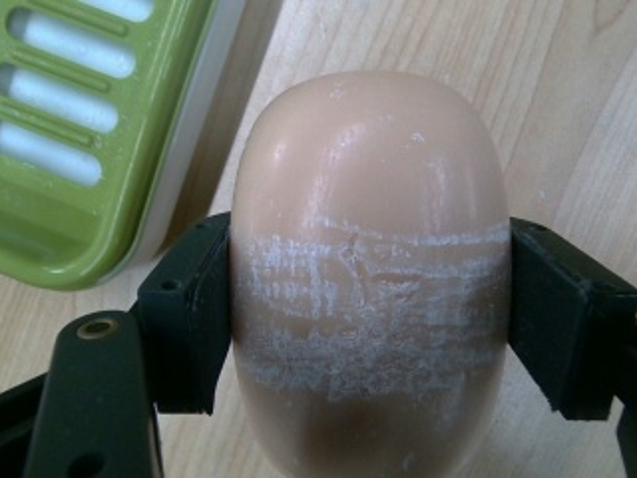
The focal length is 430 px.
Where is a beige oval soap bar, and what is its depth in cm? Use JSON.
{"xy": [371, 234], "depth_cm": 6.5}
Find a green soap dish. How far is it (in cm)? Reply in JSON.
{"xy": [58, 90], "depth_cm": 13.1}
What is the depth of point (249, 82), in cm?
13.6
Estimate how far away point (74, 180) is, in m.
0.132
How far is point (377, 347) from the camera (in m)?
0.068
